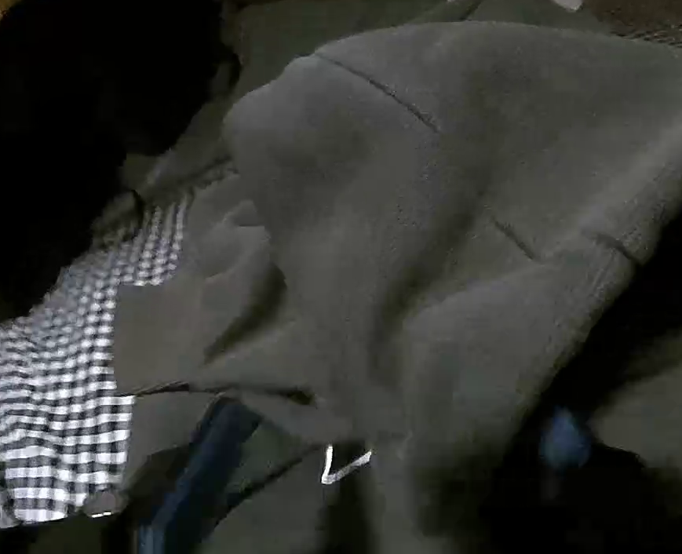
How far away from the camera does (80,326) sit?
0.337 m

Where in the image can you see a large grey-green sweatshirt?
(481, 173)

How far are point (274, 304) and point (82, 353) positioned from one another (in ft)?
0.670

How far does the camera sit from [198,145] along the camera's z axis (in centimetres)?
43.1

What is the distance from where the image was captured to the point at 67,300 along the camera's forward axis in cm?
37.3

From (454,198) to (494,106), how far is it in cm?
2.6

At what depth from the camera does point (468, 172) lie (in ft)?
0.368

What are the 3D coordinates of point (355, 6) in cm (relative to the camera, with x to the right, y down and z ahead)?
(0.8, -29.1, 46.3)

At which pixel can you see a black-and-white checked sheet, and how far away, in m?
[34,392], 0.284 m

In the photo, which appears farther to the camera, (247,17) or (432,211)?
(247,17)

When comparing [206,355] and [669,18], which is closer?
[206,355]

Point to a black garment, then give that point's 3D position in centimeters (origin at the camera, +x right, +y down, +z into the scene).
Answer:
[34,141], at (-26.9, -11.7, 34.7)

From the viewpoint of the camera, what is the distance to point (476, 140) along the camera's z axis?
0.367ft

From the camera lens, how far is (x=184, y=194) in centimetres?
44.2

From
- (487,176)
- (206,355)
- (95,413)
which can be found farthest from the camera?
(95,413)

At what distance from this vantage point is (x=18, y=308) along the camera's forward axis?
0.374m

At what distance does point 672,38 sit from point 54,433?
733 mm

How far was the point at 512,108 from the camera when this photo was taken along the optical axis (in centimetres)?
10.9

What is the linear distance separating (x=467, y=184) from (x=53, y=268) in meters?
0.417

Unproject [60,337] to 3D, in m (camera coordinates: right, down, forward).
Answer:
(-0.223, 0.046, 0.334)
